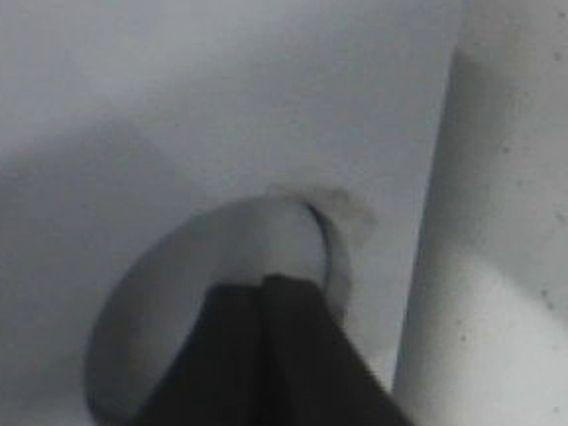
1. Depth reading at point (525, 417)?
15 centimeters
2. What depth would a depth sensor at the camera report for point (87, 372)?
11 centimeters
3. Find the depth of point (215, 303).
11 centimeters
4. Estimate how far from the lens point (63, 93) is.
9 centimeters
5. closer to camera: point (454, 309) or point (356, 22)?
Point (356, 22)
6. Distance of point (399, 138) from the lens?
12 centimeters
